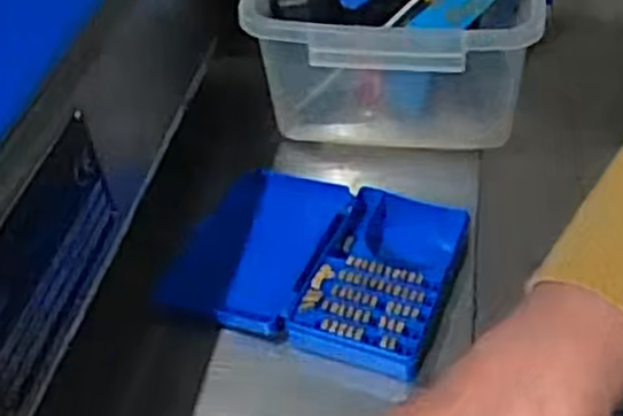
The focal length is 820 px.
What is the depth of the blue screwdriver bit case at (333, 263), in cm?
44.8
